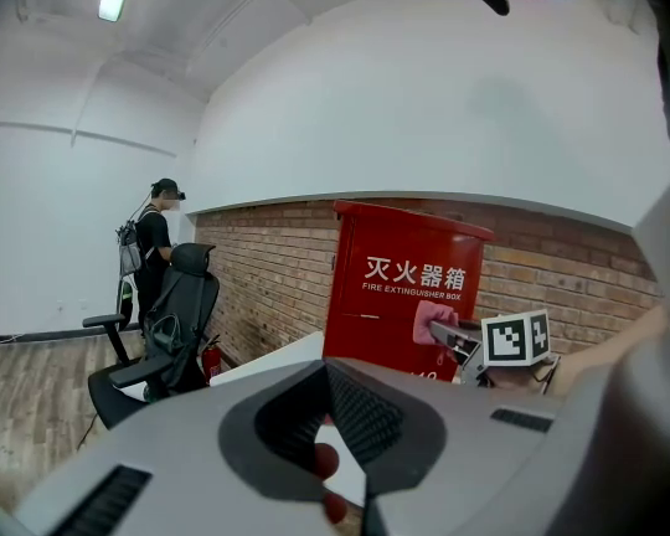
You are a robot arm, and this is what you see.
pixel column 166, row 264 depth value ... 37 inches
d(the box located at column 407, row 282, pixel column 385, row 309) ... 3 inches
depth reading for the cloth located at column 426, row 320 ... 13 inches
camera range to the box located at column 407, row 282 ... 14 inches
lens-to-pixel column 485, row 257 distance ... 24 inches
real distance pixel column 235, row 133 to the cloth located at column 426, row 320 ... 72 inches
